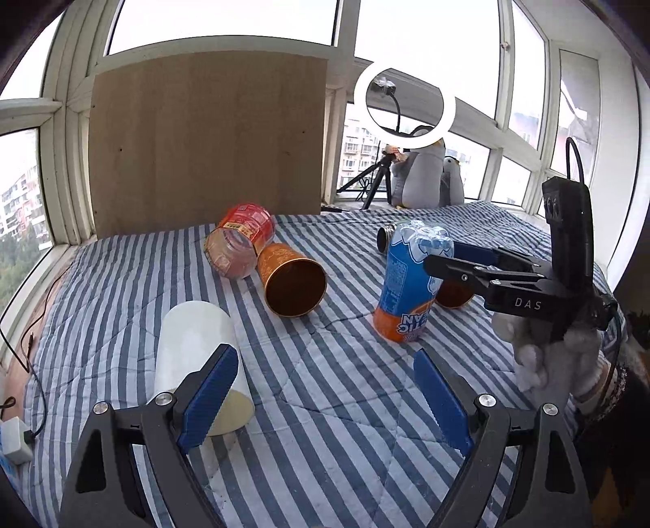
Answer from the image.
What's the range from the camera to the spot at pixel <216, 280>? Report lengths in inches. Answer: 13.0
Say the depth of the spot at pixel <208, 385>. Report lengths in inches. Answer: 3.1
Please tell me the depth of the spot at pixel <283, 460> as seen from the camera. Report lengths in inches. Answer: 5.9
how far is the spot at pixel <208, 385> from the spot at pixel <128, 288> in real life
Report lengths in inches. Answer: 12.4
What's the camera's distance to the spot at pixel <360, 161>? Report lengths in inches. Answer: 27.3
